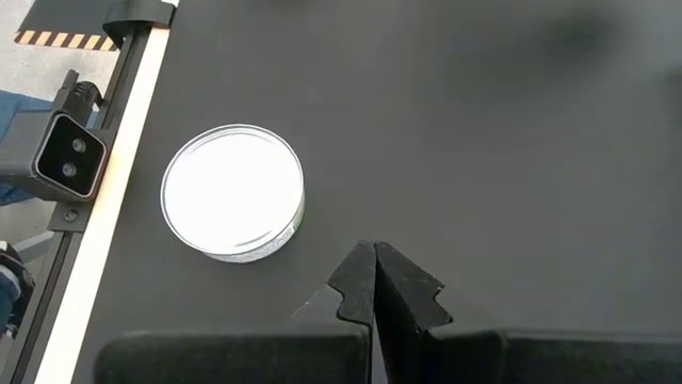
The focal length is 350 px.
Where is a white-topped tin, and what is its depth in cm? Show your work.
Pixel: (232, 191)
Edges: (161, 193), (304, 193)
Apparent span = 304 - 161 = 143 px
True span ≈ 8.5 cm
Depth = focal length · true span / apparent span = 350 · 8.5 / 143 = 20.8 cm
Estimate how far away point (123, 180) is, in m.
0.24
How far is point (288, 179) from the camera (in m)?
0.21
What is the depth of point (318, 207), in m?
0.24
